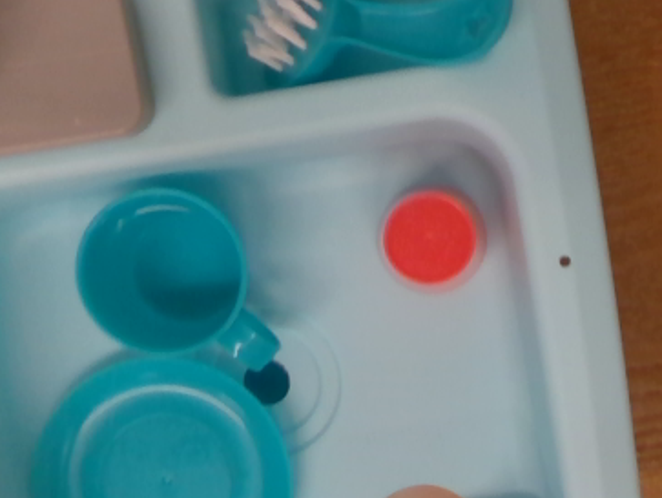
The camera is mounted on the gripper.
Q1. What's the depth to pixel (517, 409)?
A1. about 41.9 cm

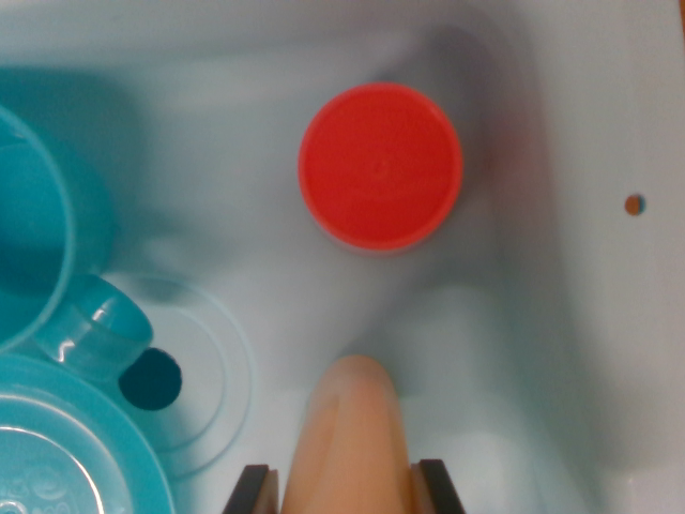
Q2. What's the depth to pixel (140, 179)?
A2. about 17.7 cm

